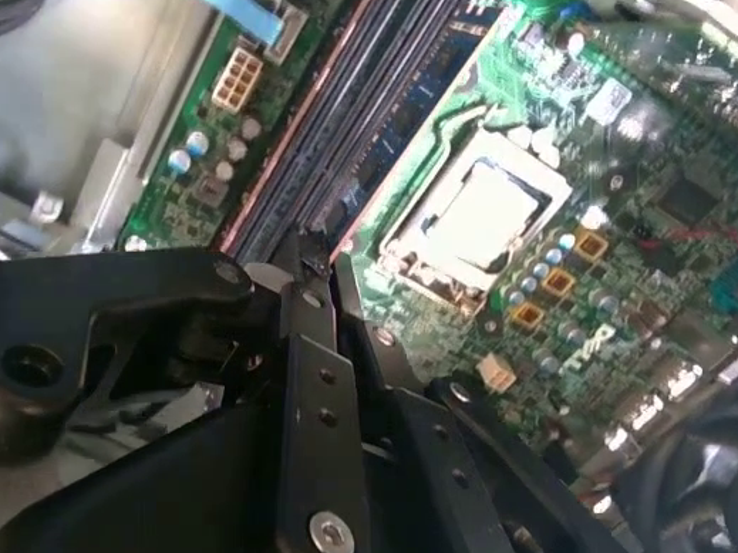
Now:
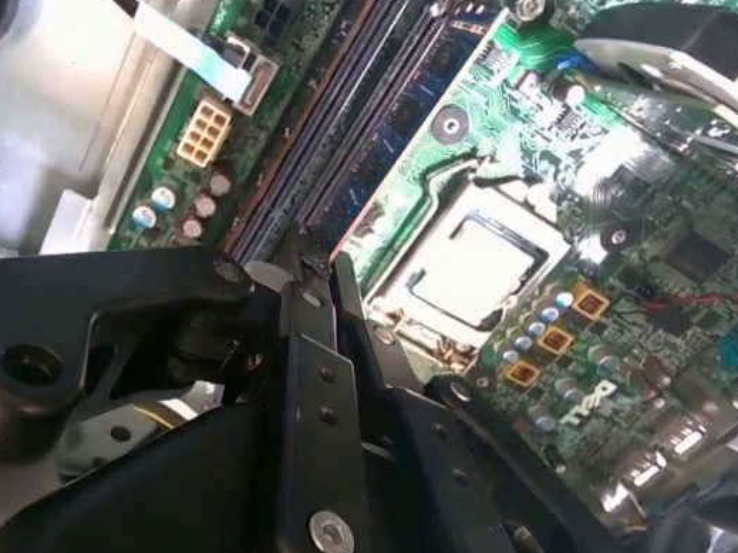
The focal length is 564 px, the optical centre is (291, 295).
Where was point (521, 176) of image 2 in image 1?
[526, 123]
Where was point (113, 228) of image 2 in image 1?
[147, 177]
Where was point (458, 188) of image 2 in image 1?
[468, 135]
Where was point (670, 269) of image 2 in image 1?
[664, 213]
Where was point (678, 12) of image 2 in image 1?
out of view
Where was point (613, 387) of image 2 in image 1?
[612, 331]
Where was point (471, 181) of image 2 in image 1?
[480, 127]
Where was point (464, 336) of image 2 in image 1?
[473, 278]
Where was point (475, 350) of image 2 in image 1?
[484, 293]
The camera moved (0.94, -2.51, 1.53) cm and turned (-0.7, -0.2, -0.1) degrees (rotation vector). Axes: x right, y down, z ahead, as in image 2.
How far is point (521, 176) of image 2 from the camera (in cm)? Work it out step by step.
In image 1: (526, 123)
Lens distortion: small
Without the rotation = (526, 123) rotated by (0.7, 0.2, 0.1) degrees = (530, 116)
Parallax in y = 116 − 176 = -60 px
Pixels from centre = 116 − 295 = -179 px
Depth = (focal length × move down − pixels from centre × move ahead) ÷ parallax = (564 × (-2.51) − (-179) × 1.53) ÷ (-60) = (-1415.64 − (-273.87)) ÷ (-60) = -1141.77 ÷ (-60) = 19.0 cm
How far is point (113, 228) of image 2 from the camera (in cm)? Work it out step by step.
In image 1: (147, 177)
Lens distortion: small
Without the rotation = (147, 177) rotated by (0.7, 0.2, 0.1) degrees = (149, 170)
Parallax in y = 170 − 228 = -58 px
Pixels from centre = 170 − 295 = -125 px
Depth = (focal length × move down − pixels from centre × move ahead) ÷ parallax = (564 × (-2.51) − (-125) × 1.53) ÷ (-58) = (-1415.64 − (-191.25)) ÷ (-58) = -1224.39 ÷ (-58) = 21.1 cm
